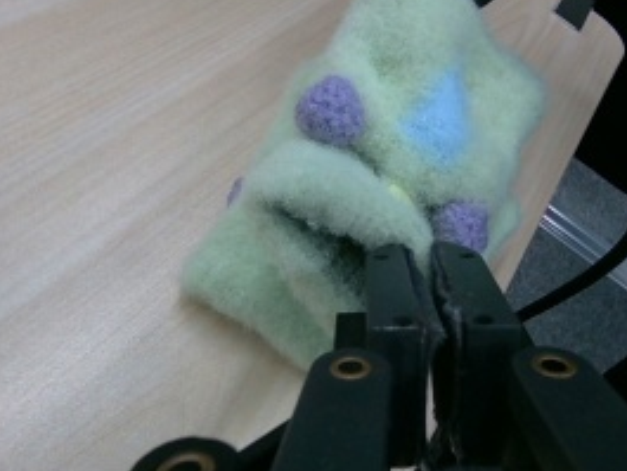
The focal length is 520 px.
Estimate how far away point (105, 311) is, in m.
0.14
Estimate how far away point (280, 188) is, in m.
0.12
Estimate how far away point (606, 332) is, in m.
1.08
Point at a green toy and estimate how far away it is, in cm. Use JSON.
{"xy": [398, 155], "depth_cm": 13.8}
